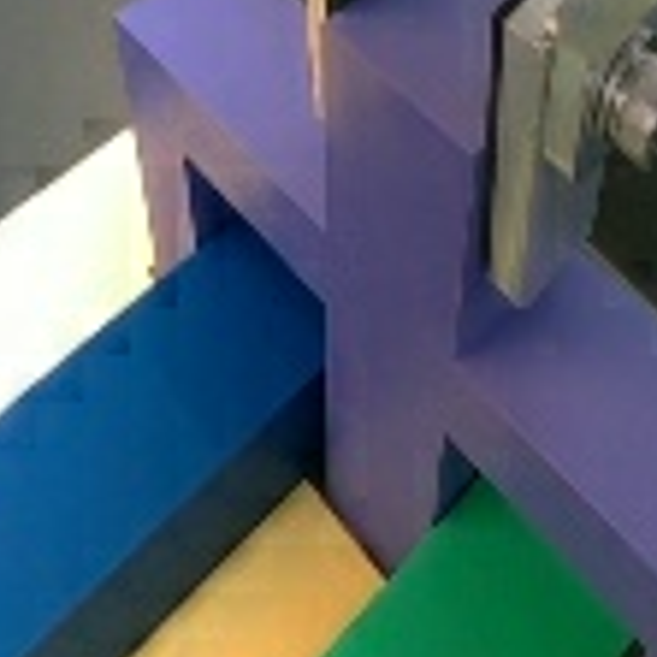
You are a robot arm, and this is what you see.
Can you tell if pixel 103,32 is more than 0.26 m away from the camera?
yes
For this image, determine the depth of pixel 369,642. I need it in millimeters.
166 mm
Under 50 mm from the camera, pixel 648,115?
no
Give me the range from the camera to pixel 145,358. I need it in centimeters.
19.6 cm
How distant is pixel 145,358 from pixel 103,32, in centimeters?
19.9 cm
